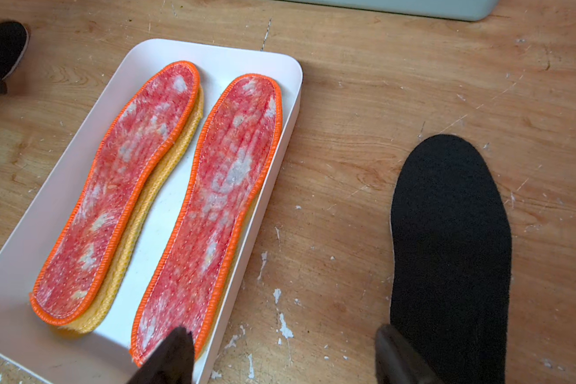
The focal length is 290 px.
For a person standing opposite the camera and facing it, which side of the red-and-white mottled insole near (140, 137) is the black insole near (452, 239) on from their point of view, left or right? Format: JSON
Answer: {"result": "left"}
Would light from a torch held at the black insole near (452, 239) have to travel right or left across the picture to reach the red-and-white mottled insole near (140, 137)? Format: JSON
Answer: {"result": "left"}
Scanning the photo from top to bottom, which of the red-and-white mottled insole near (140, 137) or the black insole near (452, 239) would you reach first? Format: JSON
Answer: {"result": "the red-and-white mottled insole"}
